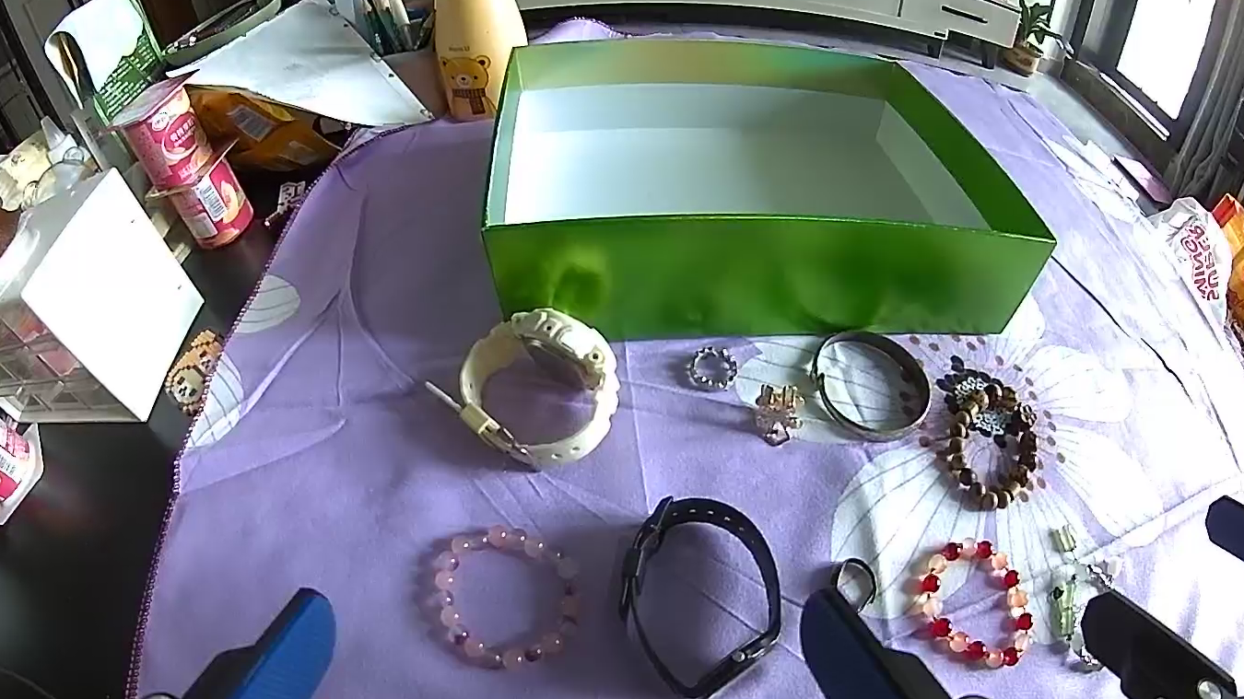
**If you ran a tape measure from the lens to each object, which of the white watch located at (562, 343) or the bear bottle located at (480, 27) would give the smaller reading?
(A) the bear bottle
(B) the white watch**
(B)

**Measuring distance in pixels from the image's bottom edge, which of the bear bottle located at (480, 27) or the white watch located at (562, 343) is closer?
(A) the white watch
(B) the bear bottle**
(A)

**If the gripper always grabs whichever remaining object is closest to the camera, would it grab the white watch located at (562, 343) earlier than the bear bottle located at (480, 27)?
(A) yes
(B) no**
(A)

